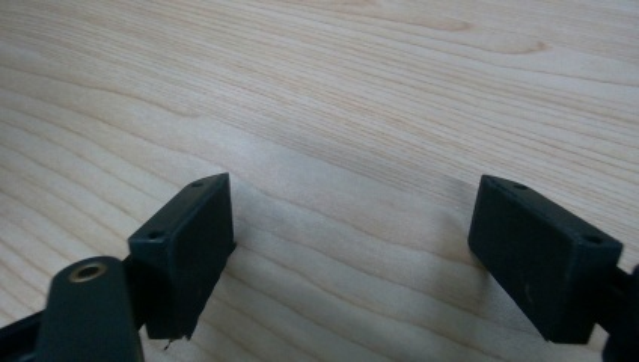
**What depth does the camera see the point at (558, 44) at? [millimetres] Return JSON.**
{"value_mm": 145}

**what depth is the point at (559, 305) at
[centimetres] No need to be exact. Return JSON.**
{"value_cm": 6}

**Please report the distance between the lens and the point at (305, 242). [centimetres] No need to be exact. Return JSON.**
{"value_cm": 10}

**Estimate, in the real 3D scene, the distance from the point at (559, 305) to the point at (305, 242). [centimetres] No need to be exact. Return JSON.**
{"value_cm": 7}

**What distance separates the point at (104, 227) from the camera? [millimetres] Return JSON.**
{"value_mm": 107}

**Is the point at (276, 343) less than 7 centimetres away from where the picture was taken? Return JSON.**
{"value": false}

